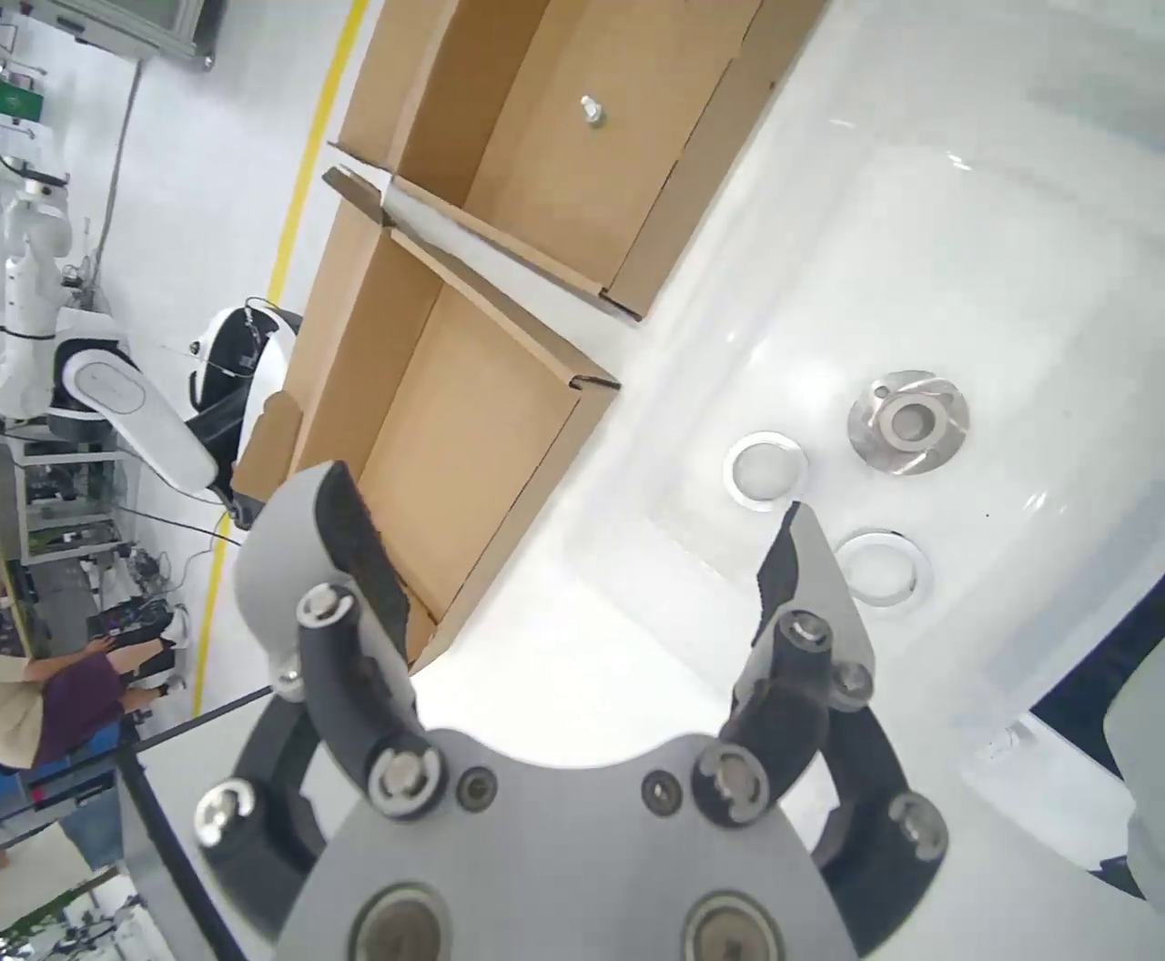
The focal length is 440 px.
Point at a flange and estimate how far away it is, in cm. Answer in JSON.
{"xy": [906, 420], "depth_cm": 21.7}
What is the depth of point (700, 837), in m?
0.053
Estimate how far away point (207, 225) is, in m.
1.947
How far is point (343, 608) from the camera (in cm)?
7.5
